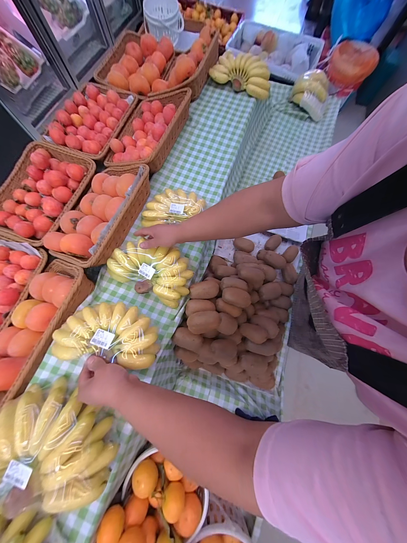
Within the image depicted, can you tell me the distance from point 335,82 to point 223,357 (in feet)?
6.05

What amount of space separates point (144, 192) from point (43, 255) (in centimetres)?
34.3

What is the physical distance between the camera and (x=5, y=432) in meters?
0.30

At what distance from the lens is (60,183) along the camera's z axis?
53.9 cm

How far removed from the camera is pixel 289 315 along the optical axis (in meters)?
0.62

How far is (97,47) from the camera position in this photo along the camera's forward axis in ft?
4.92

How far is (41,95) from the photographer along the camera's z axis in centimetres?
127.6

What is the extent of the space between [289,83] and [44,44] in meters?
1.45

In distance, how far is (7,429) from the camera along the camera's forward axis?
0.991 ft

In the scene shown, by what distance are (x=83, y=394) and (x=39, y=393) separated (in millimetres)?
121

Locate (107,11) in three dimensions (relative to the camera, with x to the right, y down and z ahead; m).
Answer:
(-0.762, -2.067, 1.435)

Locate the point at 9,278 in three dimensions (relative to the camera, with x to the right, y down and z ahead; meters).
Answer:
(-0.558, 0.020, 0.520)

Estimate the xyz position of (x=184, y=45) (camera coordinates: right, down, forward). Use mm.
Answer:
(-104, -1230, 983)

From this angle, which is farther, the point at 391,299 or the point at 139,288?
the point at 139,288

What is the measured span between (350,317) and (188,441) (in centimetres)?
25.2

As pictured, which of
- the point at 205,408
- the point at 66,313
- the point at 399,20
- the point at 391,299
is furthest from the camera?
the point at 399,20

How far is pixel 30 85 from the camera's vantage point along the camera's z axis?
3.840ft

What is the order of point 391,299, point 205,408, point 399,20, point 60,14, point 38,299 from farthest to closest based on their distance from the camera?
point 60,14 → point 399,20 → point 38,299 → point 205,408 → point 391,299

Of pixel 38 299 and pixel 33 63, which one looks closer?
pixel 38 299

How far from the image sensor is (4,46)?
1.08 m

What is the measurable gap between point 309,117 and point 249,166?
1.275 feet

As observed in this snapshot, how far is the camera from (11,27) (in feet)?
3.79

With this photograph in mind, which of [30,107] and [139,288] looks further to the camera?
[30,107]
